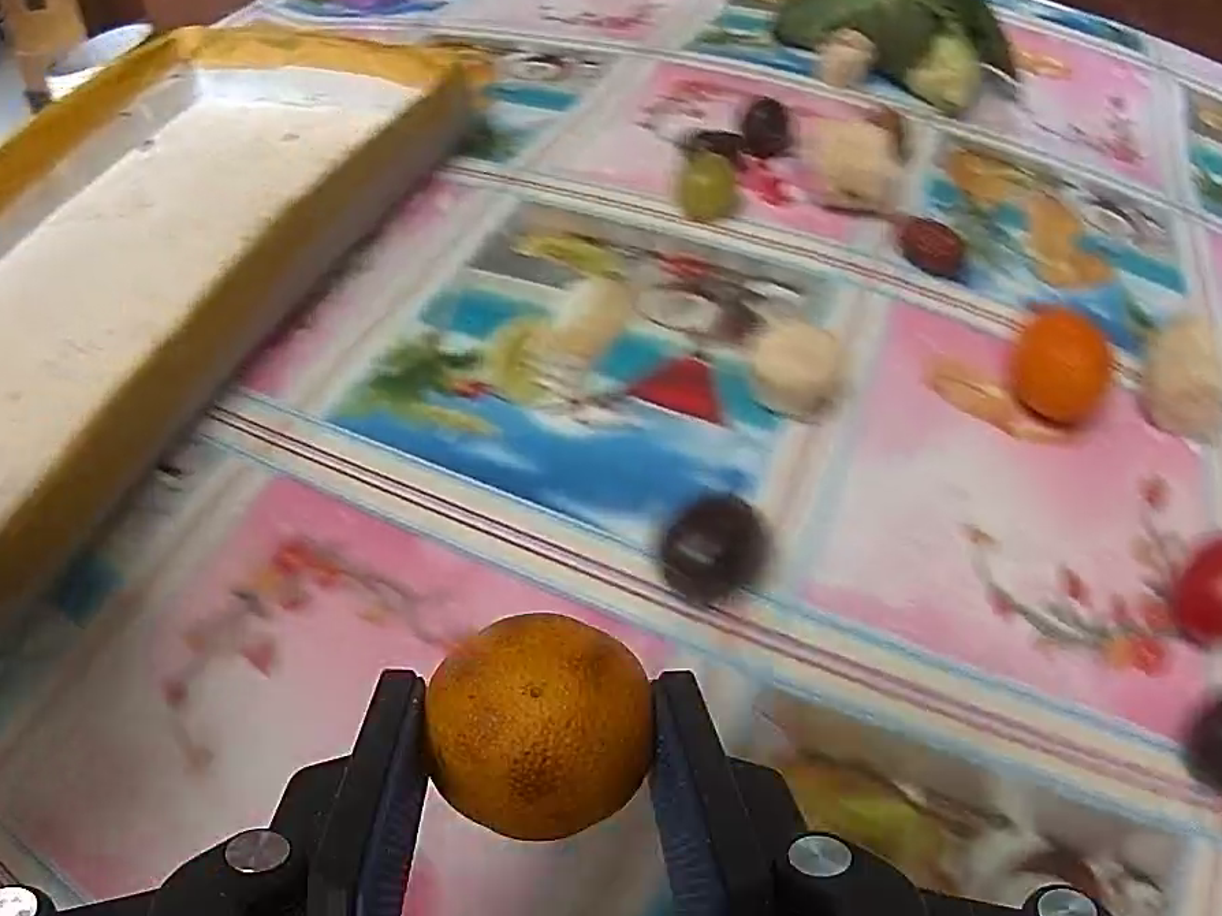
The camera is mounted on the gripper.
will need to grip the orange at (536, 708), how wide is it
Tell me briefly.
The real width of the orange at (536, 708) is roughly 2.9cm.
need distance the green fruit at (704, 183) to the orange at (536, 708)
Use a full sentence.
The green fruit at (704, 183) and the orange at (536, 708) sit about 23.6cm from each other.
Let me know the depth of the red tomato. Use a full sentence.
The distance between the camera and the red tomato comes out to 16.1cm.
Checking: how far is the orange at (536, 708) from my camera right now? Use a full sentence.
The orange at (536, 708) has a depth from the camera of 10.1cm.
